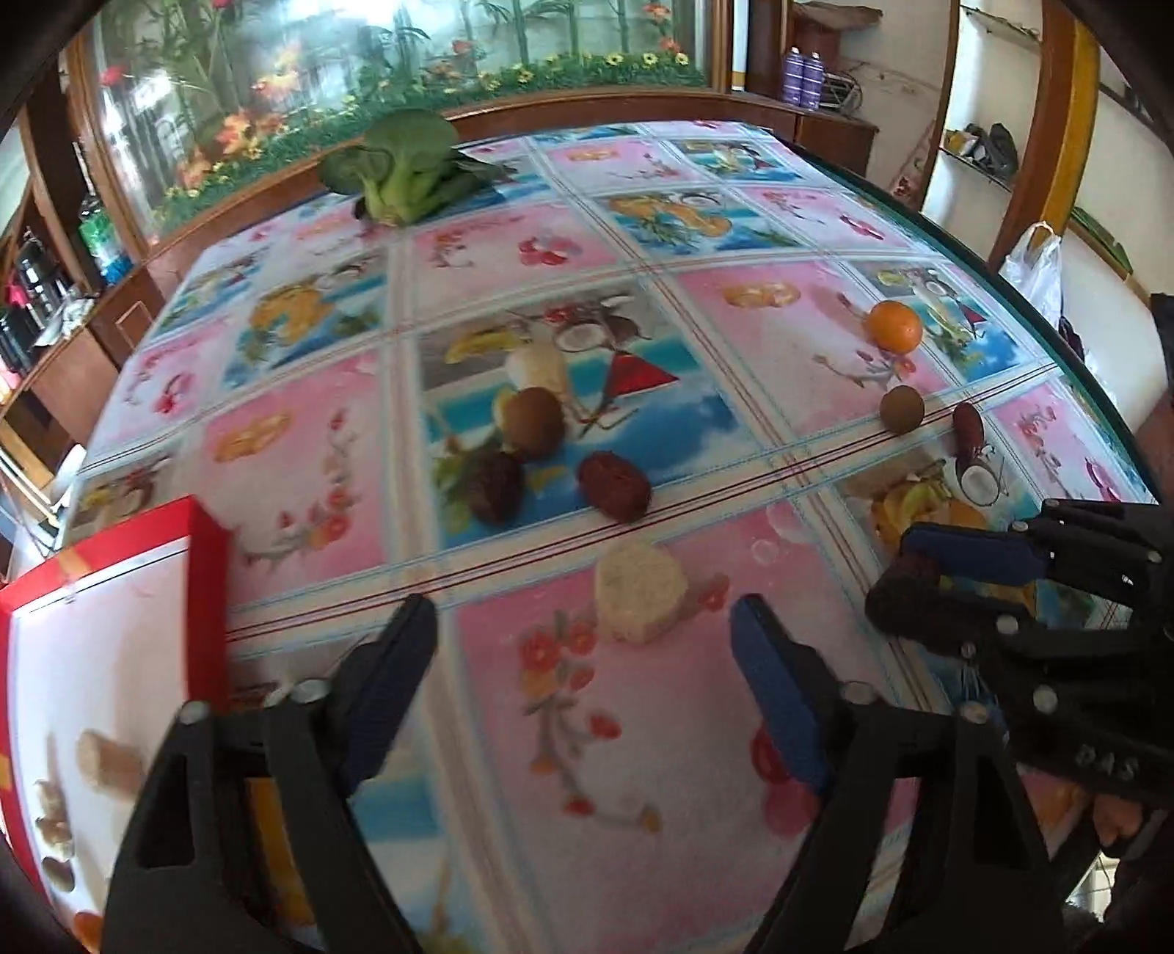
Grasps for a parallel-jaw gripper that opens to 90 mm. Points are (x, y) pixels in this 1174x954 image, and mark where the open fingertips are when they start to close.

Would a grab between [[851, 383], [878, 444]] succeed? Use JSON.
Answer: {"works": false, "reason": "slips"}

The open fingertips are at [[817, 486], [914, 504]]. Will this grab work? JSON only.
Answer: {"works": false, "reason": "misses"}

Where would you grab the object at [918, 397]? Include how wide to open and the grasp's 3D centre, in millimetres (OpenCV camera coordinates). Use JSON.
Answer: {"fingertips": [[856, 408], [933, 429]], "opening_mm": 45, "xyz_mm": [142, -29, 166]}

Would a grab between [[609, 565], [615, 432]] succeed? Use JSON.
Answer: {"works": false, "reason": "blocked"}

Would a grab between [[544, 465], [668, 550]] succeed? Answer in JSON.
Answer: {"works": false, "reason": "blocked"}

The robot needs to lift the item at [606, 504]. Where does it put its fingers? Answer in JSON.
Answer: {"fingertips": [[573, 531], [649, 459]]}

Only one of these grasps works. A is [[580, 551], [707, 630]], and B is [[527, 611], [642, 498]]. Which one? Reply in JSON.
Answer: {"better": "A", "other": "slips"}

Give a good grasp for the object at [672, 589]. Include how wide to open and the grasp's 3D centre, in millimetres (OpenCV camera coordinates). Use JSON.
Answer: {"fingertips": [[561, 582], [718, 609]], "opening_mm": 49, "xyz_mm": [17, 34, 133]}

